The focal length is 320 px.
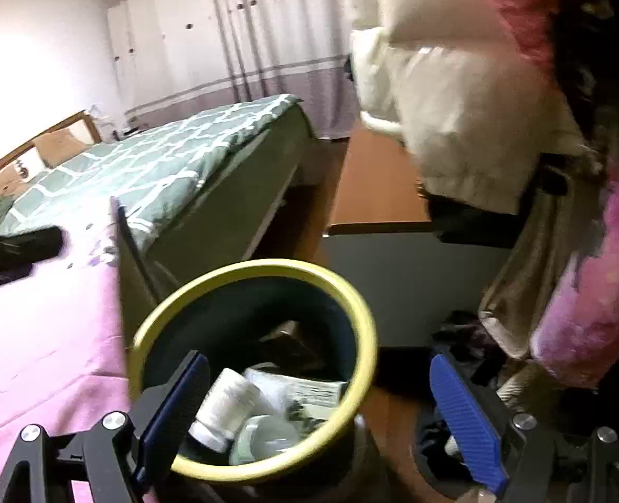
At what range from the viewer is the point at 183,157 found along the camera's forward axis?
1217 millimetres

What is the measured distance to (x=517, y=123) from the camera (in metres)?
0.167

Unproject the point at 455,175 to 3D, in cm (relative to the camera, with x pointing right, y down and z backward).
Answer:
(10.7, -5.7, -21.7)

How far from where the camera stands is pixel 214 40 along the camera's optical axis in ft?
8.119

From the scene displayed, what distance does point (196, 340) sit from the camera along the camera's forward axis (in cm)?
34.1

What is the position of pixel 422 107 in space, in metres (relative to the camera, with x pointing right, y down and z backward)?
(0.080, -0.105, -0.206)

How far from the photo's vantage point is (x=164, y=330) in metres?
0.311

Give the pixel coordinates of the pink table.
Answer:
(39,347)

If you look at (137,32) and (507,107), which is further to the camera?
(137,32)

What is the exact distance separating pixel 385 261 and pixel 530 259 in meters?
0.414

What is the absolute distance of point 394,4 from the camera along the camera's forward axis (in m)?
0.179

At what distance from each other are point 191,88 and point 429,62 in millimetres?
3239

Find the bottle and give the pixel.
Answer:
(227, 405)

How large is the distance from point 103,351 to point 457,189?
1.030 ft

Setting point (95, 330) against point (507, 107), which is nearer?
point (507, 107)

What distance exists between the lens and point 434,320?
706 mm

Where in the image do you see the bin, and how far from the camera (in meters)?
(259, 271), 0.349 meters

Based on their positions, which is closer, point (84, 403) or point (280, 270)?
point (84, 403)

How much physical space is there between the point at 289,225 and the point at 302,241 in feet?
0.627

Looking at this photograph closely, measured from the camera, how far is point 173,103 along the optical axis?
113.02 inches
